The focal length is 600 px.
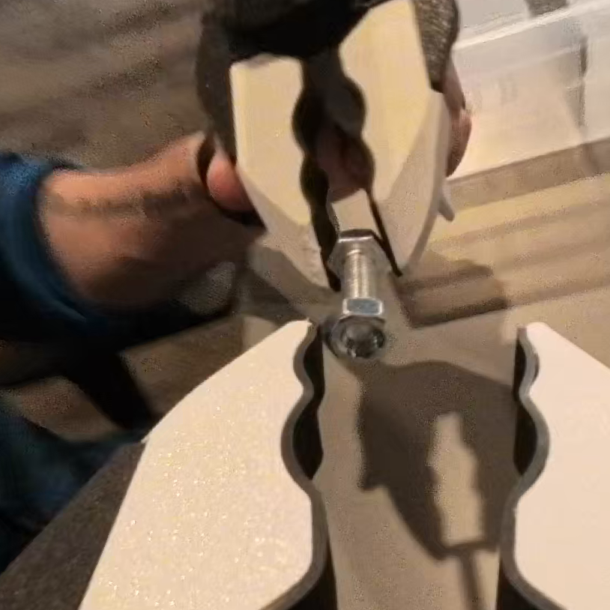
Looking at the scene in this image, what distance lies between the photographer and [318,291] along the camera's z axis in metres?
0.414

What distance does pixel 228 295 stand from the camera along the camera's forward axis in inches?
20.81

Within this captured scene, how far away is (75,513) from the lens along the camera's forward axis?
0.085 meters

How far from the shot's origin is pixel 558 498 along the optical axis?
0.074m

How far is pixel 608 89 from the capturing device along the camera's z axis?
14.33 inches
